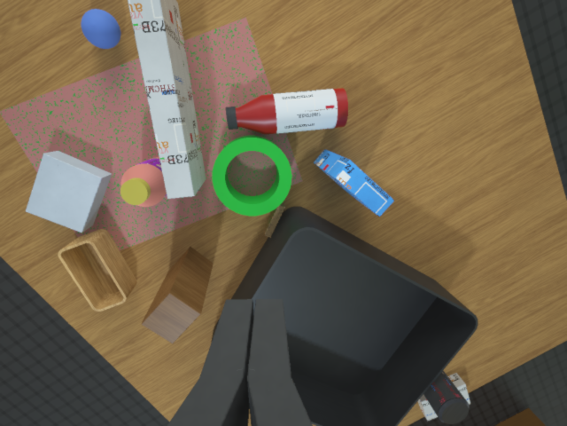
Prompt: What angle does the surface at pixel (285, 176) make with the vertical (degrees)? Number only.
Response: 90

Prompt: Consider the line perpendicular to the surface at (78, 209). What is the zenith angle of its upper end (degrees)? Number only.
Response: 0

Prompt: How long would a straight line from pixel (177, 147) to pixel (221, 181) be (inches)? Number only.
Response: 3.6

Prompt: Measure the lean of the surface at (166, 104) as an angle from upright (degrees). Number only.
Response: 90

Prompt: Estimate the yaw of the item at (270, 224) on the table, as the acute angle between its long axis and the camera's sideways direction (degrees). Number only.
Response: 65

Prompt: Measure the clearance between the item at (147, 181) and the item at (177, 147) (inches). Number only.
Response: 0.3

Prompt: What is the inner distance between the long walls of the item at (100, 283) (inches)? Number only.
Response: 1.8

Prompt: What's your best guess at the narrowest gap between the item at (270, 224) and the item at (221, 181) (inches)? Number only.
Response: 0.2

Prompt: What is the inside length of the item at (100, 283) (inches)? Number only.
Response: 4.0

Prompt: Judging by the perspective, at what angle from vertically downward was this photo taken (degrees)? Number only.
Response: 18

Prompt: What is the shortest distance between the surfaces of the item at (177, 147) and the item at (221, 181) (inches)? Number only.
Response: 0.6

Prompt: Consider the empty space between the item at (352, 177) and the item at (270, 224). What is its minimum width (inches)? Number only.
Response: 3.1

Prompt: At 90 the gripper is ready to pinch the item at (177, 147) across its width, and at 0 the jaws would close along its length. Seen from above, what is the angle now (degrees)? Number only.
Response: 86

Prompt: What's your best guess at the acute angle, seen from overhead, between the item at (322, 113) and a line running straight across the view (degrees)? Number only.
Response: 5

